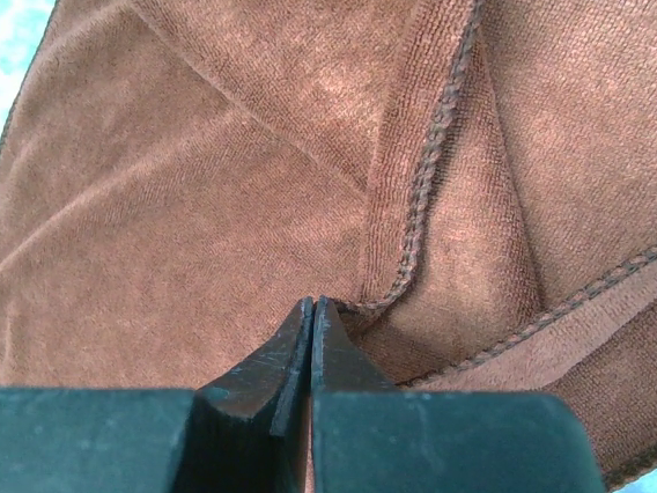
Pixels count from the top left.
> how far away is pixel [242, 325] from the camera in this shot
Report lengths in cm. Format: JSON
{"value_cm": 18.6}
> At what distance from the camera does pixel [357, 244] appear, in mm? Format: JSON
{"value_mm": 158}
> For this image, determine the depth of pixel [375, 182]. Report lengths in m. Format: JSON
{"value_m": 0.136}
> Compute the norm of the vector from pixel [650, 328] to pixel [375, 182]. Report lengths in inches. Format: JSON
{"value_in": 3.5}
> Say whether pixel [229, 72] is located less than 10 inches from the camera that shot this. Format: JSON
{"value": true}
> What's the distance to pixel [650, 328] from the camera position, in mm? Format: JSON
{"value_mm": 127}
